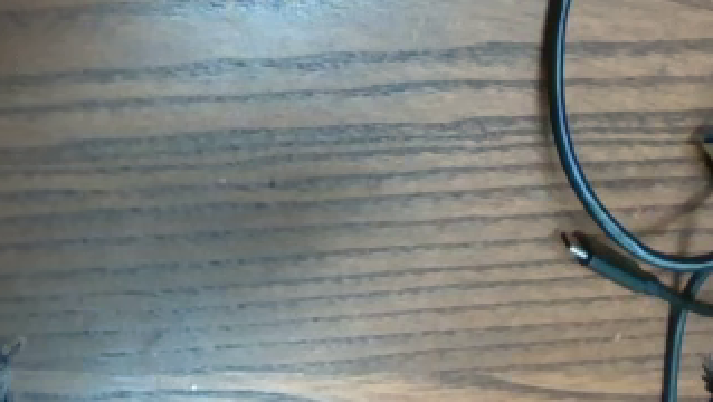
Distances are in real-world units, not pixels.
As the crow flies, pixel (x=144, y=193) to pixel (x=430, y=92) is 3.1 inches.
As the crow flies, pixel (x=425, y=155) to pixel (x=233, y=233) is 2.2 inches.
As the crow flies, pixel (x=77, y=139) to pixel (x=544, y=43) is 5.0 inches.
Between pixel (x=77, y=139) and pixel (x=544, y=43), the one that comes first in depth is pixel (x=77, y=139).
